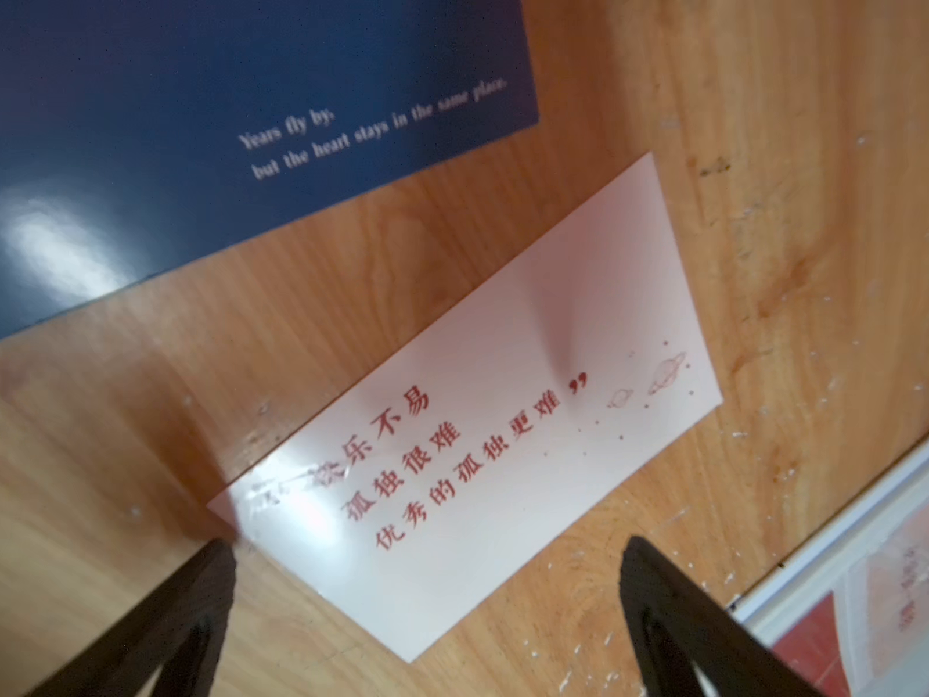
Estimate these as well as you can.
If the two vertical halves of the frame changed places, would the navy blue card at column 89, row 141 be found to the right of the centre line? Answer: Yes
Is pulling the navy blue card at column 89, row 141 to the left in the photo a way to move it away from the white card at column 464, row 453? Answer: Yes
